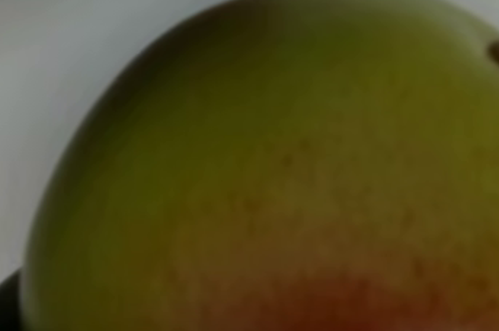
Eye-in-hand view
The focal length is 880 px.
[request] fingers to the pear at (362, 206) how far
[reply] I estimate 51 millimetres.
